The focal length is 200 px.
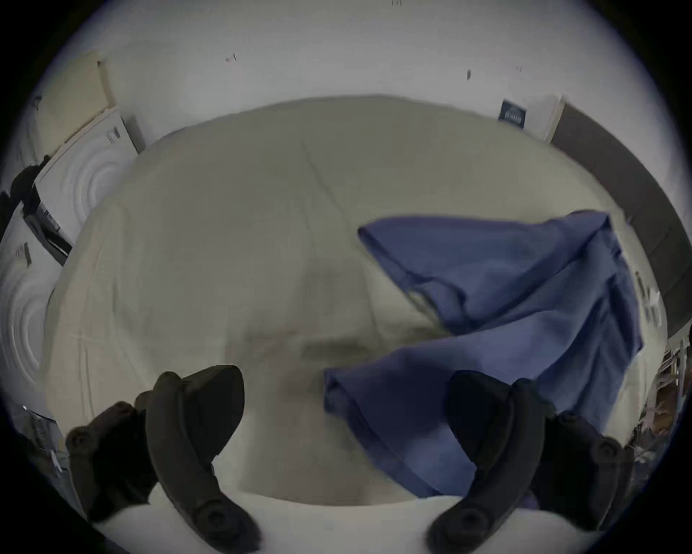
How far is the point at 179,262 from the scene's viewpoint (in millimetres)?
158

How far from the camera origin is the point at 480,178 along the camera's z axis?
0.228 metres

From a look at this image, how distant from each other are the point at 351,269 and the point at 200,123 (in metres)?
1.064

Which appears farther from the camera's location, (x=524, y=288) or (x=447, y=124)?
(x=447, y=124)

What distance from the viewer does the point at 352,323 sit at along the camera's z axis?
128 mm

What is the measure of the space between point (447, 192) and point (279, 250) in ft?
0.622

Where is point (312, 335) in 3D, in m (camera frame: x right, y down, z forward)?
(-0.021, 0.037, 0.124)

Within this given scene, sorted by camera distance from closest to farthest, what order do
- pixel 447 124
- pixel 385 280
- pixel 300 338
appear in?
pixel 300 338 → pixel 385 280 → pixel 447 124

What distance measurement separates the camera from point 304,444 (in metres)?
0.090

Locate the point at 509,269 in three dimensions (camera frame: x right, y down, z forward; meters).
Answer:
(0.136, -0.007, 0.136)

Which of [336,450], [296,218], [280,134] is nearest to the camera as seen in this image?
[336,450]

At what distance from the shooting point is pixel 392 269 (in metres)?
0.149

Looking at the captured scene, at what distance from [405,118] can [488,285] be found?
17.84 inches

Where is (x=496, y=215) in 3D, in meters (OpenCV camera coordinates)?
(0.171, -0.071, 0.186)

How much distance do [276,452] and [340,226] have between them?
0.568 ft

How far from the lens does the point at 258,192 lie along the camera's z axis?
0.205 metres

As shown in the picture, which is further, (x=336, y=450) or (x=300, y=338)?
(x=300, y=338)

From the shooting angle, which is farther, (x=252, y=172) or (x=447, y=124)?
(x=447, y=124)

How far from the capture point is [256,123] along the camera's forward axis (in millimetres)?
394

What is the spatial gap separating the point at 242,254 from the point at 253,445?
5.67 inches

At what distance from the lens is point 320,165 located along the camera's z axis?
0.754 ft

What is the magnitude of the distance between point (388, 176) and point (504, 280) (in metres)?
0.166

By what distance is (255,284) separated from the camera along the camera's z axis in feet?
0.472
